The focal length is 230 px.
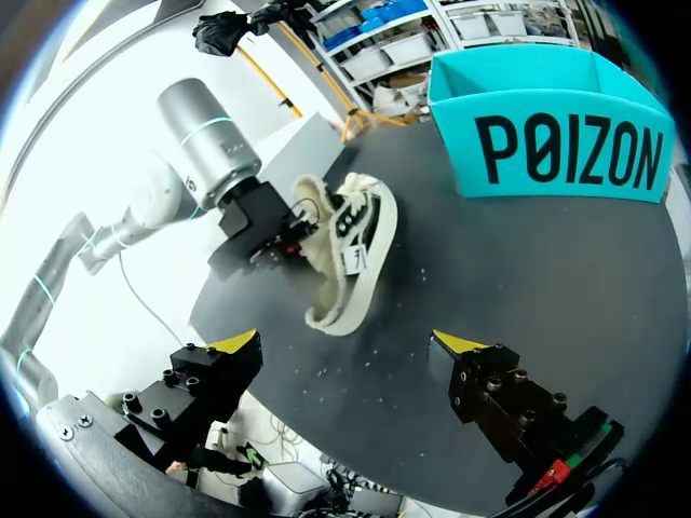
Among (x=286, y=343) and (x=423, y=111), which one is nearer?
(x=286, y=343)

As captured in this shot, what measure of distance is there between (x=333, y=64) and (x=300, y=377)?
257.2cm

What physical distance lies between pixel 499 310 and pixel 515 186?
167 millimetres

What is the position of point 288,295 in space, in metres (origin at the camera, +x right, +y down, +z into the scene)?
(-0.105, 0.071, 0.402)

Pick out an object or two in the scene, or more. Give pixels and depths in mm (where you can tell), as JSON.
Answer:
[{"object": "shoe", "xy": [356, 254], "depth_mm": 285}, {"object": "teal shoebox", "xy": [561, 155]}]

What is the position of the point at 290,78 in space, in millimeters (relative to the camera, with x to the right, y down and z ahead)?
(-556, -1782, 1727)

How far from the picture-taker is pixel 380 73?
1.645 m

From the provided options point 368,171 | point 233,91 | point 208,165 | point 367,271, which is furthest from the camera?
point 233,91

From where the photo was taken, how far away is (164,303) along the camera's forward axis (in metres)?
1.188

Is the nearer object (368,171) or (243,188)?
(243,188)

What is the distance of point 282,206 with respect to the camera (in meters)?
0.254

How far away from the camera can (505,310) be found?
7.64 inches

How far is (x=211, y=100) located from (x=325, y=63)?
2.371 metres

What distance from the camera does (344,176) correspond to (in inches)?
20.45

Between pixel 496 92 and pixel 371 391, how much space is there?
0.352 m

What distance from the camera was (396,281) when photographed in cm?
29.4

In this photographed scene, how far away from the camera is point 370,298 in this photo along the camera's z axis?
0.959 ft

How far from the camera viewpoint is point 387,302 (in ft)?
0.936
